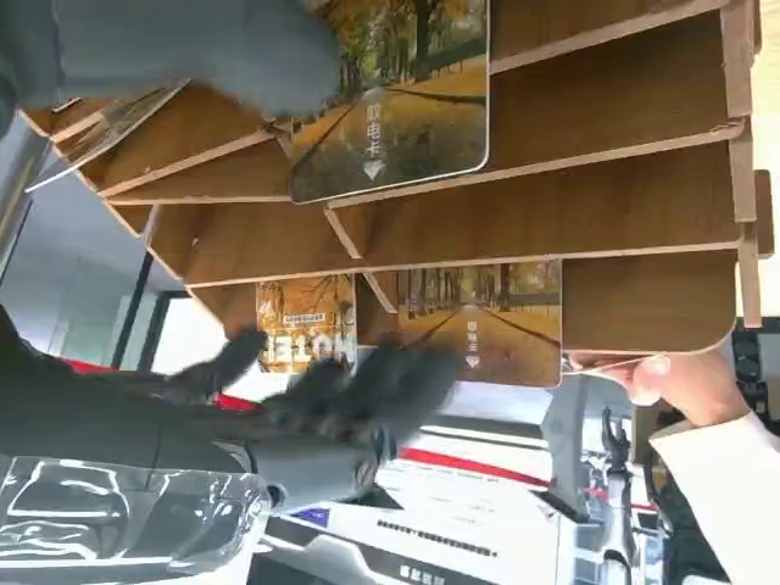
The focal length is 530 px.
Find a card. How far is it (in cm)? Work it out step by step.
Location: (478, 310)
Edges: (399, 324), (561, 324)
Span in pixels = 561 - 399 = 162 px
True span: about 5.1 cm
Distance from the camera = focal length * true span / span in pixels = 530 * 5.1 / 162 = 16.7 cm
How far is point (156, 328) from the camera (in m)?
3.511
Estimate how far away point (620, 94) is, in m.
0.108
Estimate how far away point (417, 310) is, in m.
0.173
